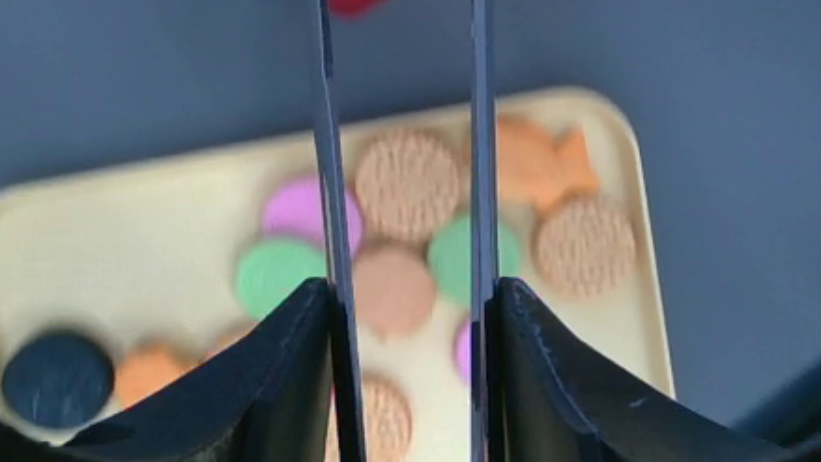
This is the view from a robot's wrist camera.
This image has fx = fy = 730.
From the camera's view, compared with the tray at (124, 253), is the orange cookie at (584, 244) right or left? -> right
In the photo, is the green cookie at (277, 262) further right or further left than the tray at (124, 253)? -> right
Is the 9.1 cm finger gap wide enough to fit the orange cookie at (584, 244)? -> yes
